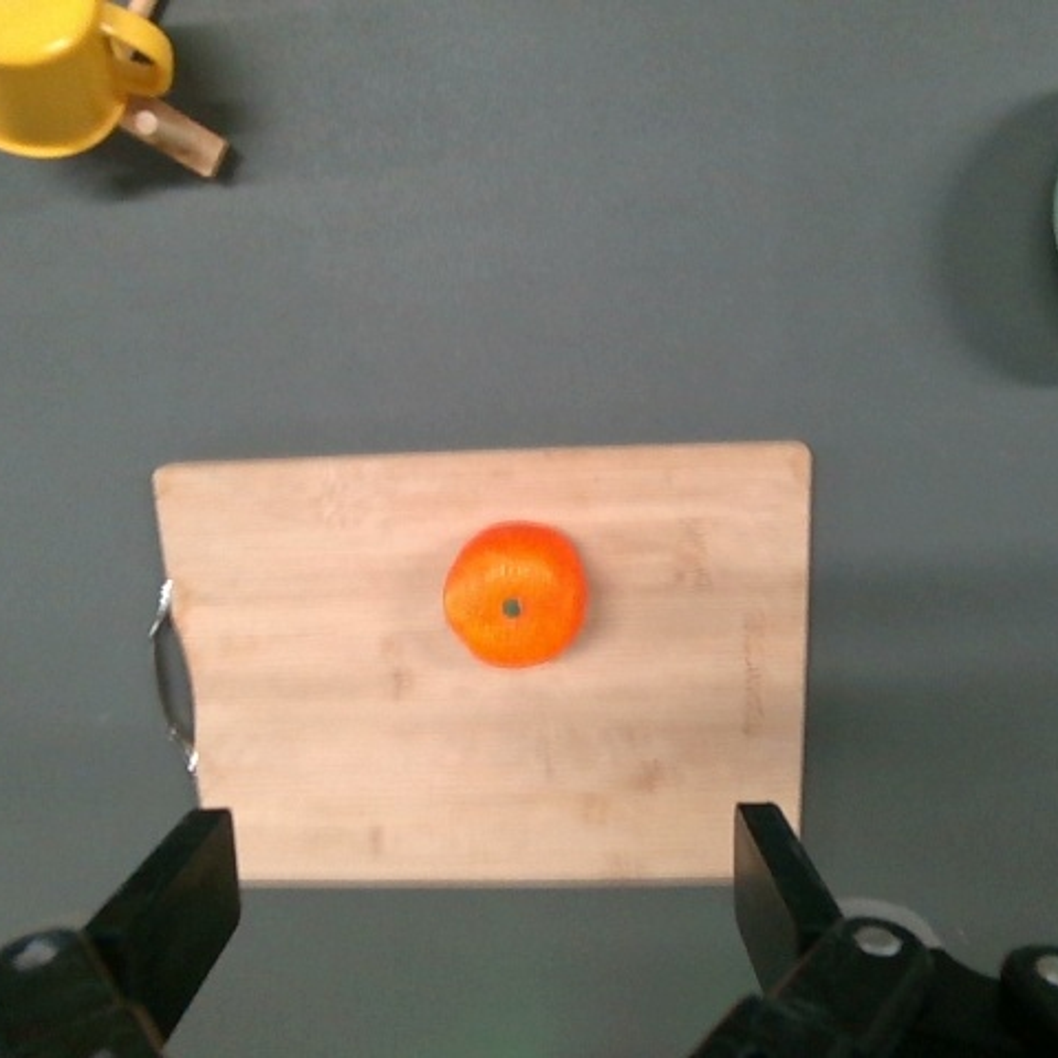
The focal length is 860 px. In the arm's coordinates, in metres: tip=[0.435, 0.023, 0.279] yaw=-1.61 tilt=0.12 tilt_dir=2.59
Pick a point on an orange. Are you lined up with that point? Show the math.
Orange: pixel (514, 594)
Going straight down, the gripper lands at: (548, 582)
Offset right in the picture ≈ -0.015 m
Offset up in the picture ≈ -0.005 m
Picture right, in the arm's axes = (cos(yaw), sin(yaw)) = (cos(-1.61), sin(-1.61)) = (-0.039, -0.999)
Picture up, in the arm's axes = (-sin(yaw), cos(yaw)) = (0.999, -0.039)
Move = offset right × picture right + offset up × picture up = -0.015 × (-0.039, -0.999) + (-0.005) × (0.999, -0.039) = (-0.004, 0.015) m
Target = tip + move = (0.435, 0.023) + (-0.004, 0.015) = (0.431, 0.038) m
Length of the move = √((-0.004)² + 0.015²) = 0.016 m
Lined up (within 0.02 m)? 0.016 < 0.02, so yes
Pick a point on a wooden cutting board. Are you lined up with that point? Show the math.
Wooden cutting board: pixel (366, 750)
Going straight down, the gripper lands at: (548, 582)
Offset right in the picture ≈ -0.105 m
Offset up in the picture ≈ -0.109 m
Picture right, in the arm's axes = (cos(yaw), sin(yaw)) = (cos(-1.61), sin(-1.61)) = (-0.039, -0.999)
Picture up, in the arm's axes = (-sin(yaw), cos(yaw)) = (0.999, -0.039)
Move = offset right × picture right + offset up × picture up = -0.105 × (-0.039, -0.999) + (-0.109) × (0.999, -0.039) = (-0.105, 0.109) m
Target = tip + move = (0.435, 0.023) + (-0.105, 0.109) = (0.330, 0.132) m
Length of the move = √((-0.105)² + 0.109²) = 0.151 m
Lined up (within 0.02 m)? 0.151 ≥ 0.02, so no
